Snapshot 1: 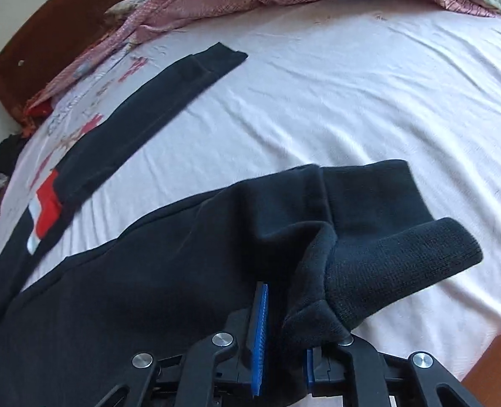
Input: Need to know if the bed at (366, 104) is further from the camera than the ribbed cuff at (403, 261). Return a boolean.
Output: true
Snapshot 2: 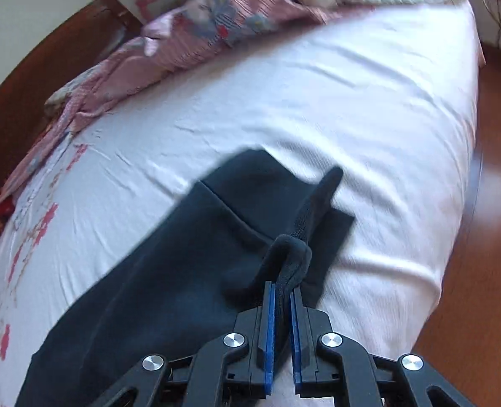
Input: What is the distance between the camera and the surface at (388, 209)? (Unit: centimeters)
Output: 15.8 cm
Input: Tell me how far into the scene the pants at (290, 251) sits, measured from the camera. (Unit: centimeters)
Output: 13.8 cm
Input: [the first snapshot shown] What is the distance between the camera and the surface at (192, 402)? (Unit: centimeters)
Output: 5.0 cm
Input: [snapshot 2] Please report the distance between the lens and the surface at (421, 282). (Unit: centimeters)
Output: 13.7 cm
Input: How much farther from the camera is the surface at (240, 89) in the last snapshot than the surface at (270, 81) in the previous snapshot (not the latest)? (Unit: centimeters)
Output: 7.0 cm
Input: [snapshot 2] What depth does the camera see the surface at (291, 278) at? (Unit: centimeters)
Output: 13.0 cm
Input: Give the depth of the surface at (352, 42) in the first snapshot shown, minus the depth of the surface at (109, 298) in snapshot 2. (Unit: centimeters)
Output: 4.7 cm
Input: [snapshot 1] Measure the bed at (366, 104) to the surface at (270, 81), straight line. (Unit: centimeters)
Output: 11.1 cm
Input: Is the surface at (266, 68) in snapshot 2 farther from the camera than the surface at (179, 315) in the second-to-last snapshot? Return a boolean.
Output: true
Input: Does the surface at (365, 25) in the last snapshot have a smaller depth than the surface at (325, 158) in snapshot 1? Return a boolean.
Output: false
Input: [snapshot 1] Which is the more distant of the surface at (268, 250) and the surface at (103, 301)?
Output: the surface at (103, 301)
